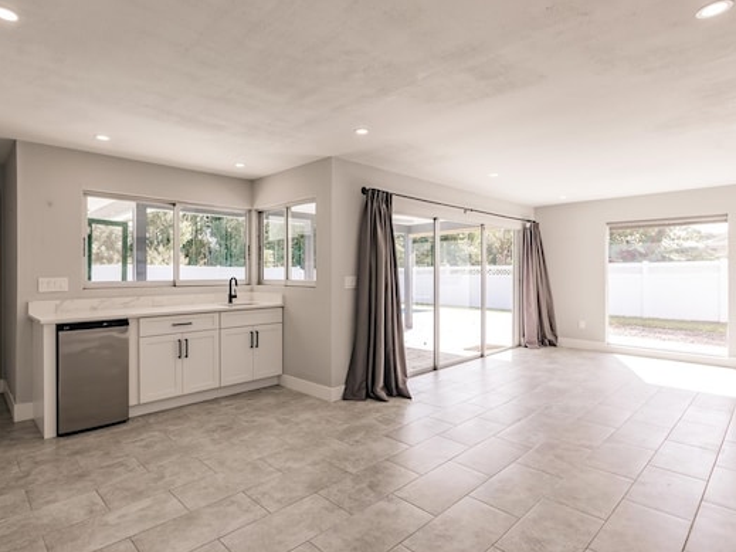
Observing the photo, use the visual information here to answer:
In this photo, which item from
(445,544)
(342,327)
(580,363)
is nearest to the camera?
(445,544)

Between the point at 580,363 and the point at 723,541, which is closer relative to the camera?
the point at 723,541

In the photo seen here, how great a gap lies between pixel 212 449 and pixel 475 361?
4211mm

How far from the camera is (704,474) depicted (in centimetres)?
289

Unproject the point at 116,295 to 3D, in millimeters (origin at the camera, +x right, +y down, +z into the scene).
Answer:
(-2612, 205, 4141)

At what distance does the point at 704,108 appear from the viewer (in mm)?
3256

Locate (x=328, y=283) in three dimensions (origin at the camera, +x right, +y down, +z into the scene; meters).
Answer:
(-0.43, 0.07, 4.33)

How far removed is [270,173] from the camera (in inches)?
196

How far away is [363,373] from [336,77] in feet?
9.63

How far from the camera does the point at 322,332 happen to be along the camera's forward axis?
14.4ft

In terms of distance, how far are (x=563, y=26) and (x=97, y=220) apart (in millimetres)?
4292

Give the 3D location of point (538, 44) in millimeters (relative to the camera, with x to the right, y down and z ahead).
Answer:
(894, -1228, 2282)

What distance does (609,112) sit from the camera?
3289mm

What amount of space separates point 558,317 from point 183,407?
6436 mm

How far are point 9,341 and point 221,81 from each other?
372 cm

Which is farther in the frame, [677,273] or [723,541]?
[677,273]

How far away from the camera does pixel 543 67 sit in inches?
99.8

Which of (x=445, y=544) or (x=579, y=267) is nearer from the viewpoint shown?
(x=445, y=544)

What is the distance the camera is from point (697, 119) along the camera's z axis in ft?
11.5

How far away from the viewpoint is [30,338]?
11.8 ft

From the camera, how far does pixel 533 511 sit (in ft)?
7.77

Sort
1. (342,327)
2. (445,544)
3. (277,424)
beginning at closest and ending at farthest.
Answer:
(445,544) → (277,424) → (342,327)

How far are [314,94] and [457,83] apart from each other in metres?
0.94
